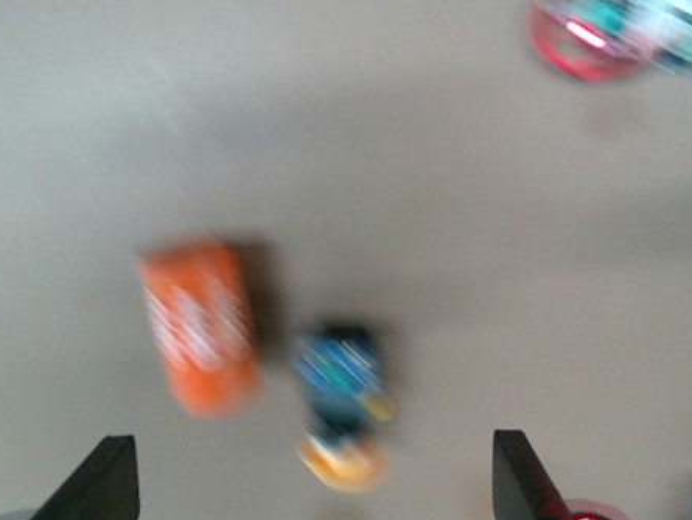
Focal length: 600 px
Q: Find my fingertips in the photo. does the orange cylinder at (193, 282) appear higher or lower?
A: higher
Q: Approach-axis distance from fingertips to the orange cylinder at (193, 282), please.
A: 13.2 centimetres
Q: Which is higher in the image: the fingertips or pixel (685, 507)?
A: the fingertips
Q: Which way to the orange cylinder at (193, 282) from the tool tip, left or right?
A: left
